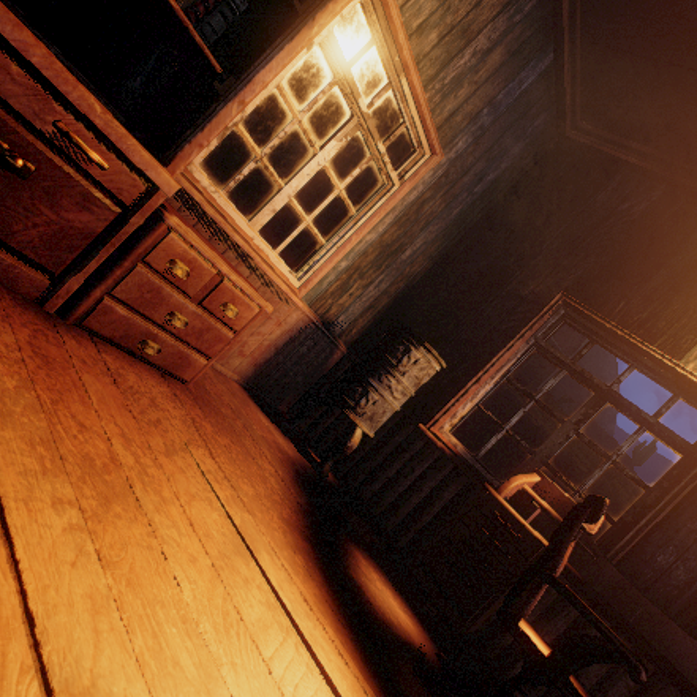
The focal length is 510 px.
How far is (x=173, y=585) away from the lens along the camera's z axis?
137cm

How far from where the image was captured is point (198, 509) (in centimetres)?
184

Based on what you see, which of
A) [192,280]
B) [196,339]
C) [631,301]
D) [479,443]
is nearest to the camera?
[192,280]

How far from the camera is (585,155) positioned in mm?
4865

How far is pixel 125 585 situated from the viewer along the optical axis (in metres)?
1.22

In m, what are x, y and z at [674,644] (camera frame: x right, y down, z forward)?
(1.91, 1.75, 3.16)

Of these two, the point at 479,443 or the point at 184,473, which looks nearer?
the point at 184,473

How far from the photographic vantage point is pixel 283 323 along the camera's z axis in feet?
13.4

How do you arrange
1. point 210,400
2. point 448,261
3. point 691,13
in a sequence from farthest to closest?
point 448,261, point 691,13, point 210,400

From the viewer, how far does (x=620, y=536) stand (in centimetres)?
353

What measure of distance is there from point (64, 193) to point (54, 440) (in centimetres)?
102

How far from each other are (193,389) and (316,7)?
2.08 meters

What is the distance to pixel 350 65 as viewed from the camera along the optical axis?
10.2 feet

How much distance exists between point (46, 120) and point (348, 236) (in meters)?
2.45

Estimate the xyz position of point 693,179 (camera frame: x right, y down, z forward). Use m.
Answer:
(2.82, -1.40, 4.34)

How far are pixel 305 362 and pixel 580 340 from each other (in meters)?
34.1

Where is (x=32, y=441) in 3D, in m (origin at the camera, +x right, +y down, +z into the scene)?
(-0.88, 0.26, 1.35)

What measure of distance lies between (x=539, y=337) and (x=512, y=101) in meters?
1.97

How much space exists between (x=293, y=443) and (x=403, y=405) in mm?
1062

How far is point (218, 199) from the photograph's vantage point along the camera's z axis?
3014 millimetres

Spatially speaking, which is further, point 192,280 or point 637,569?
point 637,569

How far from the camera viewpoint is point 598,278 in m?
4.35

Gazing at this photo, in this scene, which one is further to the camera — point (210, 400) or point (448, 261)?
point (448, 261)
